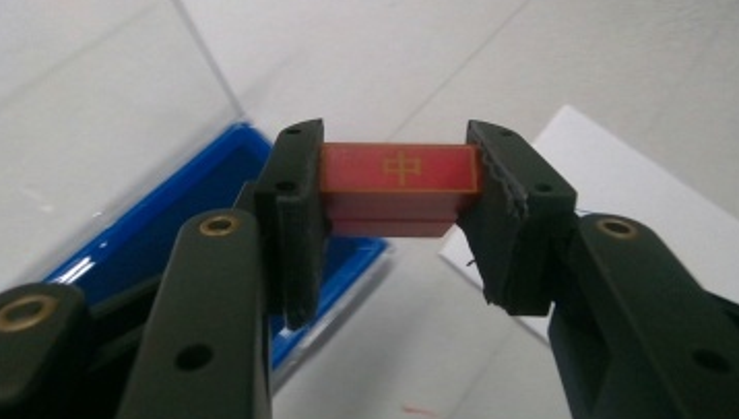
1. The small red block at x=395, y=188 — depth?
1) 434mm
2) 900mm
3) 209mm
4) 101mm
4
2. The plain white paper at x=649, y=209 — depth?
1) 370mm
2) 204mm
2
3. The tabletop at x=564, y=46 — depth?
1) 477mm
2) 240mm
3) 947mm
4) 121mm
2
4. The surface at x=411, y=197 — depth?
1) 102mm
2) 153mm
1
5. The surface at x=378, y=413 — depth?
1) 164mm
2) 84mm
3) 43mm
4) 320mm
1
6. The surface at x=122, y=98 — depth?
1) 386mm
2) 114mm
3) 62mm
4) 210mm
4
